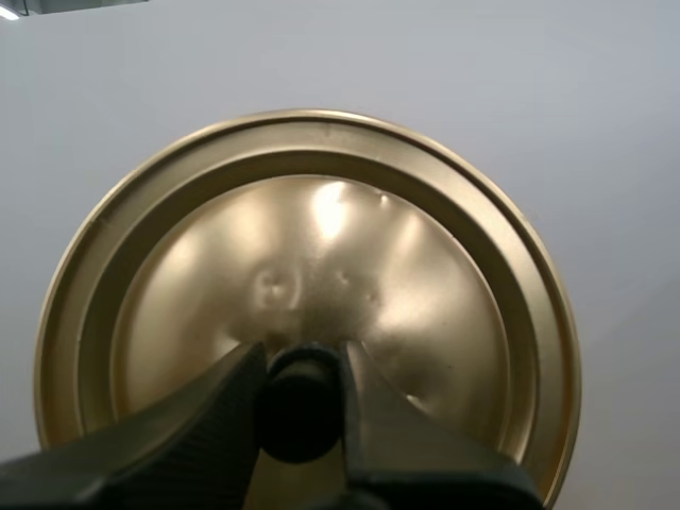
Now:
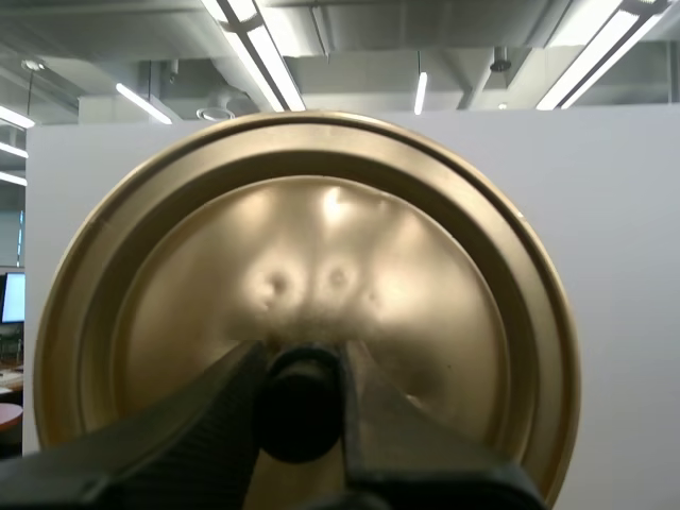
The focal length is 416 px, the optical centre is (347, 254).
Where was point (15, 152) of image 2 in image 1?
out of view
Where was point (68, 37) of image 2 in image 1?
out of view
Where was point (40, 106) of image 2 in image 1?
out of view
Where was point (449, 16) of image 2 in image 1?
out of view
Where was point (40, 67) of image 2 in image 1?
out of view
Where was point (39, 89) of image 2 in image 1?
out of view
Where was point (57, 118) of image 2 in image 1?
out of view
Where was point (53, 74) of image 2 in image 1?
out of view
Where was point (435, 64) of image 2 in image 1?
out of view
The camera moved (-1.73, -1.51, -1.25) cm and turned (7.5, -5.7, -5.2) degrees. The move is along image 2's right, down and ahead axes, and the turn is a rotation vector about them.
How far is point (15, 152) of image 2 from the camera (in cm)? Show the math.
Same point in image 1: out of view, so can't triangulate
Depth by eye ≈ 365.4 cm
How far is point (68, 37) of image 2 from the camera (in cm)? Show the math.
Same point in image 1: out of view, so can't triangulate
Depth by eye ≈ 275.9 cm
